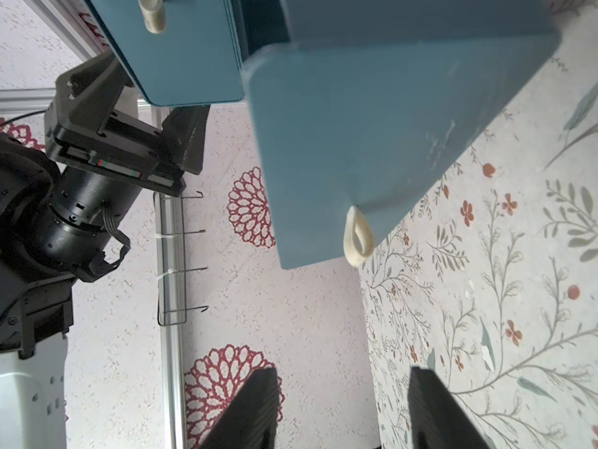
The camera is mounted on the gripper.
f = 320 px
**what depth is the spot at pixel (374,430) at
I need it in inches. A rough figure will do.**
Depth: 27 in.

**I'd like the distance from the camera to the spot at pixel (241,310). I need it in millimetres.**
Close to 695 mm.

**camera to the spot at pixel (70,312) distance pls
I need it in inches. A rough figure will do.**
About 14 in from the camera.

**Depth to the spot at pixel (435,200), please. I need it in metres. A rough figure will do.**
The spot at pixel (435,200) sits about 0.27 m away.

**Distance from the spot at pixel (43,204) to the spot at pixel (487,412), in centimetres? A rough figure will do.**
Just about 40 cm.

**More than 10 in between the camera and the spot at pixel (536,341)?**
no

